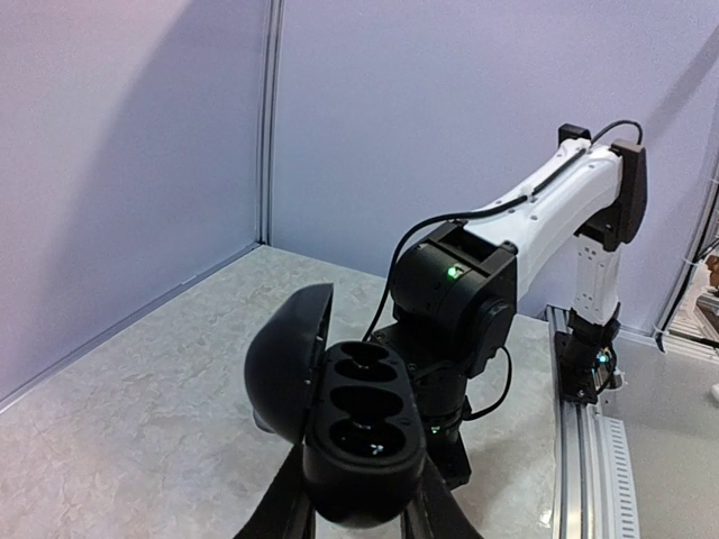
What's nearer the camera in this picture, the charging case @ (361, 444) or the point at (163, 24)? the charging case @ (361, 444)
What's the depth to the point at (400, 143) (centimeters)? approximately 79.3 cm
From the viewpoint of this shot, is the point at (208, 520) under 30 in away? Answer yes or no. yes
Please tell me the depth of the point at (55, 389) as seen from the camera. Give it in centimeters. approximately 42.3 cm
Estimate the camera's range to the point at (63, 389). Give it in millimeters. approximately 427 mm
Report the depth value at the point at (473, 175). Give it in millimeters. approximately 759 mm
